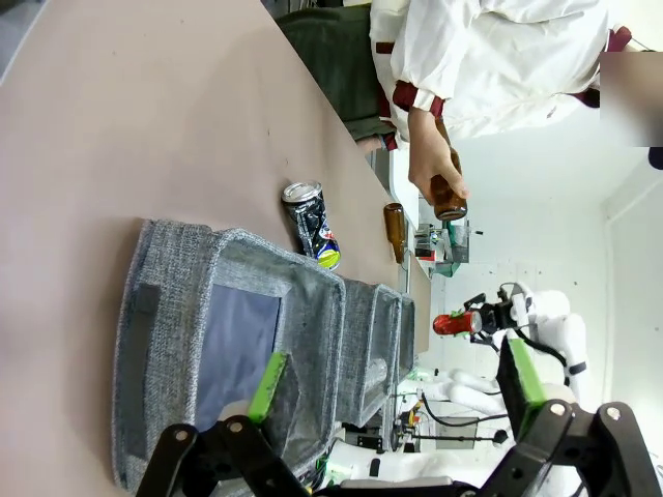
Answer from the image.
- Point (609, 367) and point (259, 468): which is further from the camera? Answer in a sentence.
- When point (609, 367) and point (259, 468) are compared by camera distance, the farther is point (609, 367).
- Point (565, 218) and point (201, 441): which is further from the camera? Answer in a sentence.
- When point (565, 218) and point (201, 441) are compared by camera distance, the farther is point (565, 218).
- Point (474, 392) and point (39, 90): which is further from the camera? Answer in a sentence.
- When point (474, 392) and point (39, 90) are compared by camera distance, the farther is point (474, 392).
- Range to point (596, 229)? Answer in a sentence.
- Looking through the camera, point (596, 229) is about 3.17 meters away.
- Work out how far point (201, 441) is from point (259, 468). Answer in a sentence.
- Between point (201, 441) and point (259, 468), the distance is 0.02 meters.
